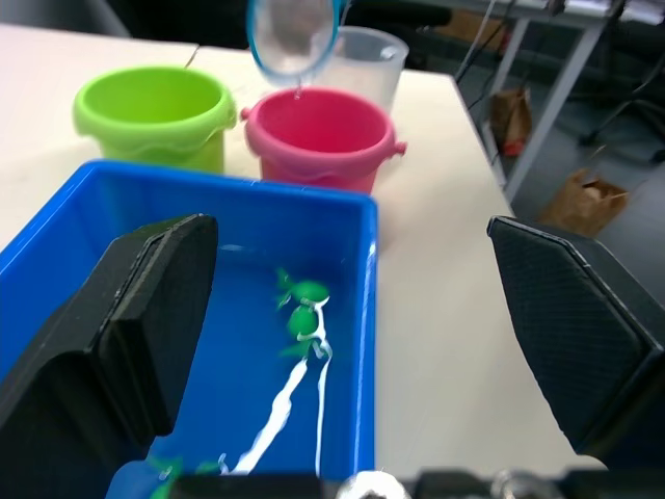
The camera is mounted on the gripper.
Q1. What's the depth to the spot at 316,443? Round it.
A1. It's about 20 cm away.

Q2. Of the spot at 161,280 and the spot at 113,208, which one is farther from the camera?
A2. The more distant is the spot at 113,208.

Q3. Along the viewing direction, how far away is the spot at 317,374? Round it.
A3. Around 22 cm.

